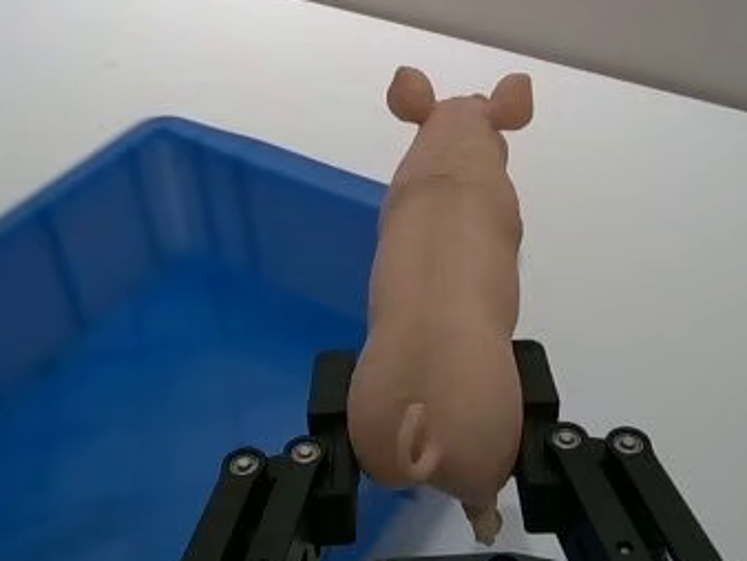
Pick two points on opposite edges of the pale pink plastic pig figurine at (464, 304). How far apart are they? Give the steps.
True size ≈ 2.7 cm
Edges: (369, 299), (517, 308)
Size in pixels = √((517 − 369)² + (308 − 299)²) = 148 px
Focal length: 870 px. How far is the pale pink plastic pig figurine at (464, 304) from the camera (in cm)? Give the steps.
Depth = focal length × true size ÷ size in pixels = 870 × 2.7 ÷ 148 = 15.9 cm
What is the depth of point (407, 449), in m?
0.144
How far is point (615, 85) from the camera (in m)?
0.528
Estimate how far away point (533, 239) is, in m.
0.418
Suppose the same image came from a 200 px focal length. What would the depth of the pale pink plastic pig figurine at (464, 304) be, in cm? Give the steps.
Depth = focal length × true size ÷ size in pixels = 200 × 2.7 ÷ 148 = 3.6 cm
